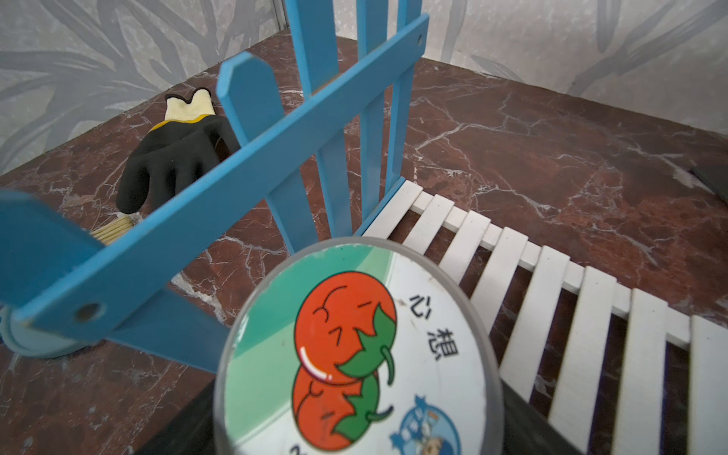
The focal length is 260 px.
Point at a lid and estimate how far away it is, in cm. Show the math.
Position in the image: (360, 367)
Edge pixels: (226, 346), (490, 346)
Size in pixels = 490 - 226 = 264 px
True size ≈ 7.4 cm
Depth = focal length × true size / size in pixels = 260 × 7.4 / 264 = 7.3 cm
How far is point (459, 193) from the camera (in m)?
0.27
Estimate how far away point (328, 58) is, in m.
0.11
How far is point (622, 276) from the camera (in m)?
0.21
